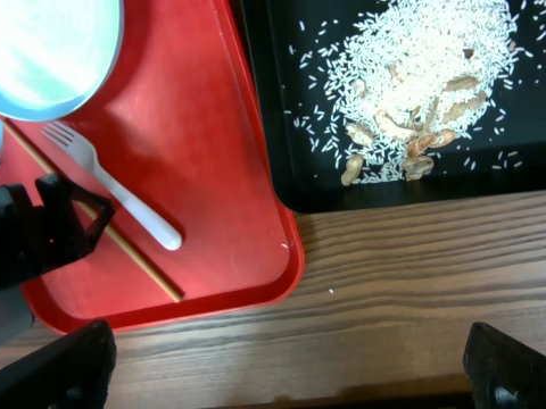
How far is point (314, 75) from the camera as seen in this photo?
281 mm

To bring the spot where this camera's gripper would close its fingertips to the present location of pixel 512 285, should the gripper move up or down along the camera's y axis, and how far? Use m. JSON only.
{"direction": "down", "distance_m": 0.032}

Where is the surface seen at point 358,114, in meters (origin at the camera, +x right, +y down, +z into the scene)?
(0.066, -0.070, 0.281)

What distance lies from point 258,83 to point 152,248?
0.609 feet

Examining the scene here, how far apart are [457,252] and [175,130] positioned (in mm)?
257

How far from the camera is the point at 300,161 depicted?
0.30 m

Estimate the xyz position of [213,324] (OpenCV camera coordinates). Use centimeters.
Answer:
(-5.8, 11.8, 36.5)

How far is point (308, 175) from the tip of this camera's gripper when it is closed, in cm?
21.9

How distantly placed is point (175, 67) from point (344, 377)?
0.32 m

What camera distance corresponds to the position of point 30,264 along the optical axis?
0.26 meters

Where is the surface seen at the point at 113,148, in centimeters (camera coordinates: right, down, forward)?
(-14.3, -5.1, 33.6)

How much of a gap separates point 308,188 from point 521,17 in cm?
19.1

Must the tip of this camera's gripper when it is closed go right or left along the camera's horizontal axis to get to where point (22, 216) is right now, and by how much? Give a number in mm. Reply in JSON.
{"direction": "left", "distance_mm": 175}

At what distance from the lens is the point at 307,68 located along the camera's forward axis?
0.28m

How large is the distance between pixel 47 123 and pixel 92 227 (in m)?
0.11

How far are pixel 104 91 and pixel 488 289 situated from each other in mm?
367

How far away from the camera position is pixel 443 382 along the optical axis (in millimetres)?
329

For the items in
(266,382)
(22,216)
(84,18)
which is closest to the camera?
(22,216)

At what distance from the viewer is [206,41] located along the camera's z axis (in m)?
0.29

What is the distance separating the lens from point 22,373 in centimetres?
6.7

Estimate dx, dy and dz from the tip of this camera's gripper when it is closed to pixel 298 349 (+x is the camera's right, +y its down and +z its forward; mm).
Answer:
(21, 104, 257)

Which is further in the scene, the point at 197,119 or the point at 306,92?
the point at 197,119

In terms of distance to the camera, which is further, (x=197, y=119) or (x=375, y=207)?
(x=197, y=119)

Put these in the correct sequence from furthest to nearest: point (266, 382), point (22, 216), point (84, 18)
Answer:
point (266, 382)
point (84, 18)
point (22, 216)

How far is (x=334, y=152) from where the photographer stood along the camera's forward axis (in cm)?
29.4

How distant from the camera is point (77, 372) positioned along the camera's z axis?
0.266ft

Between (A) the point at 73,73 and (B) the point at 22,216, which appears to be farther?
(A) the point at 73,73
